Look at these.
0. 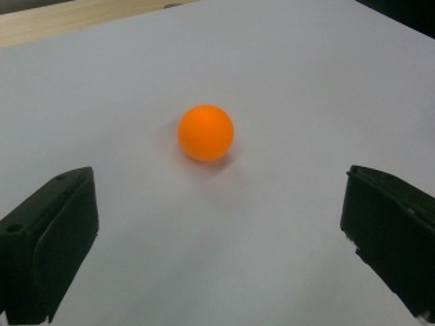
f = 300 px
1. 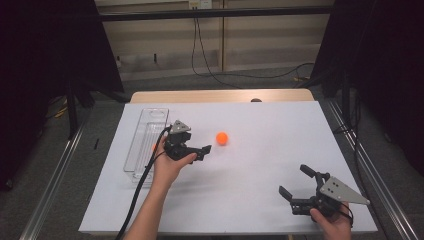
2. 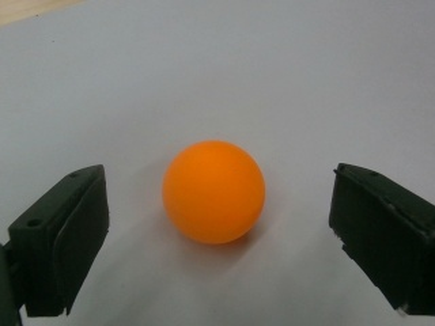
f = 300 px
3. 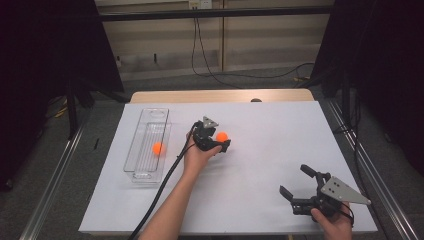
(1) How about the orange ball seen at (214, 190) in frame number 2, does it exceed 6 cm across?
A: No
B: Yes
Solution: A
